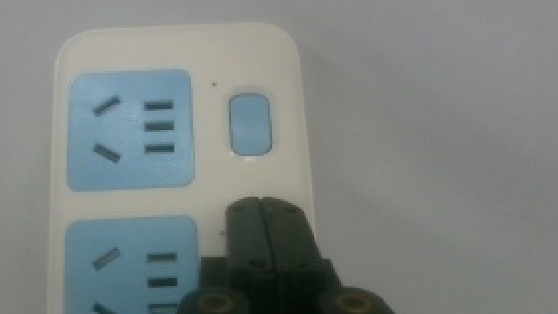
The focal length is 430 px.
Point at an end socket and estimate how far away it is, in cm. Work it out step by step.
Position in the image: (131, 127)
Endpoints: (68, 132), (192, 128)
Size in pixels = √((192 - 68)² + (132 - 128)²) = 124 px
True size ≈ 3.4 cm
Distance = focal length × true size / size in pixels = 430 × 3.4 / 124 = 11.8 cm
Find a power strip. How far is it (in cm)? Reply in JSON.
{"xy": [131, 52], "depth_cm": 12.4}
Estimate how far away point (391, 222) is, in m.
0.144
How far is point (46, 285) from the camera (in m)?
0.139
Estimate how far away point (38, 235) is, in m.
0.142
